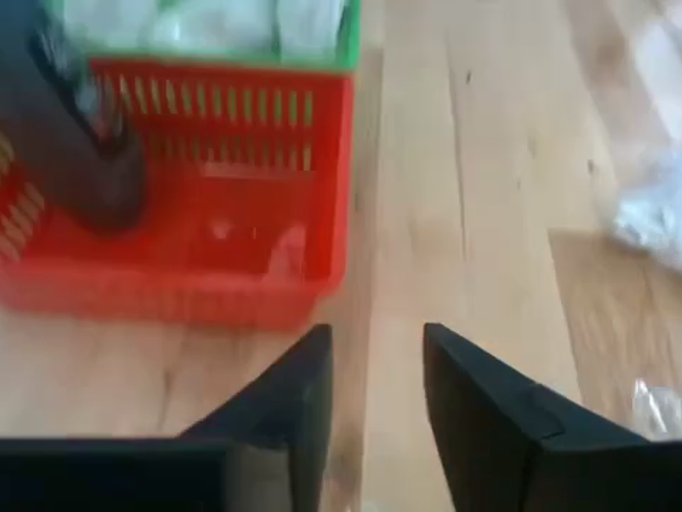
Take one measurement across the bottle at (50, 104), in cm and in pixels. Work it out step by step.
Real span ≈ 3.6 cm
Opposite edges: (4, 132), (94, 78)
Apparent span = √((94 - 4)² + (132 - 78)²) = 105 px
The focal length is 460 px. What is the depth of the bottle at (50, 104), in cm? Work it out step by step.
Depth = focal length · real span / apparent span = 460 · 3.6 / 105 = 15.8 cm
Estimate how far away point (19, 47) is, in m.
0.141
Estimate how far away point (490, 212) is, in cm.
23.9
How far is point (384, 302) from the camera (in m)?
0.207
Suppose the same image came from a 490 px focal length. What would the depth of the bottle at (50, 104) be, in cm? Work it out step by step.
Depth = focal length · real span / apparent span = 490 · 3.6 / 105 = 16.8 cm
